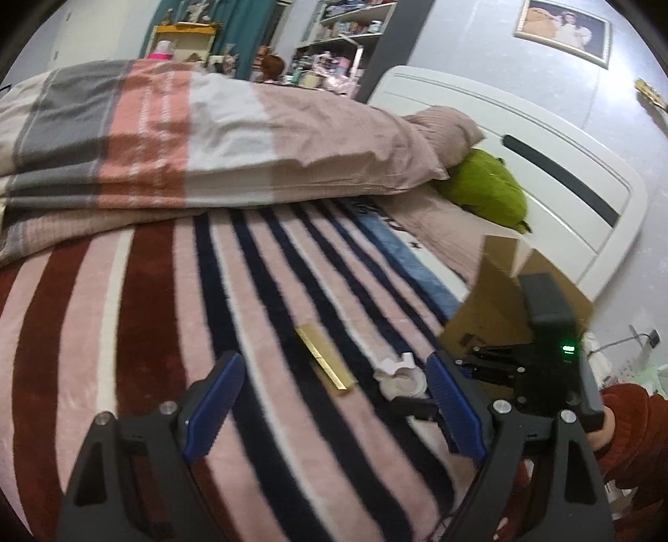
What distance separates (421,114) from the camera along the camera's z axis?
2.073ft

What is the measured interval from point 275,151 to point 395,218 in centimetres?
36.2

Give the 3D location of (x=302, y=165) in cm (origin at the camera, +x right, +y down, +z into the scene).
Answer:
(-5.9, -20.3, 47.0)

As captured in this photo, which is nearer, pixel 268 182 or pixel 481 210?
pixel 268 182

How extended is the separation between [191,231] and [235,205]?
3.71 inches

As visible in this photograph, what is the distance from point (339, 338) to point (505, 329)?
21.1cm

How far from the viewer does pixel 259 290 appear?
33.1cm

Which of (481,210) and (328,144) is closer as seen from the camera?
(328,144)

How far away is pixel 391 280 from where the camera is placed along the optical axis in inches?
17.89

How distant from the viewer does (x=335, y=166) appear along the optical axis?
512 millimetres

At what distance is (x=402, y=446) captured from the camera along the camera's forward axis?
21.5cm

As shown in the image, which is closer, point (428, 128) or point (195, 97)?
point (195, 97)

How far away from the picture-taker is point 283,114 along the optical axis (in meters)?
0.47

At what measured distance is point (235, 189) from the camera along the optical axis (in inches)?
16.67

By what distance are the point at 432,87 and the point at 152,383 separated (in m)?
1.46

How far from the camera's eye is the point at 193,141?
0.37 m

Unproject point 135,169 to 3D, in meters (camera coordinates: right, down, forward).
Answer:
(-0.310, -0.164, 0.300)
